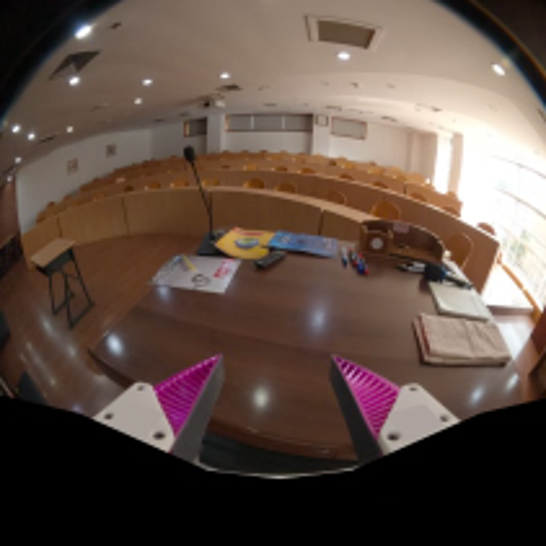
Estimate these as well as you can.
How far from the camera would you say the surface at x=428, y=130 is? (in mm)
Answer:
4126 mm.
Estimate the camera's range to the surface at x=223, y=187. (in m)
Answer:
3.062 m.
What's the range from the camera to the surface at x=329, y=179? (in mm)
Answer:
3271 mm.
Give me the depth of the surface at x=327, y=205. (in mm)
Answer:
2330 mm.
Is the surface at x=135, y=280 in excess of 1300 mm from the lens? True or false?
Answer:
True.
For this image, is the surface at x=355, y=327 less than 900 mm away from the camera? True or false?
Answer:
True.
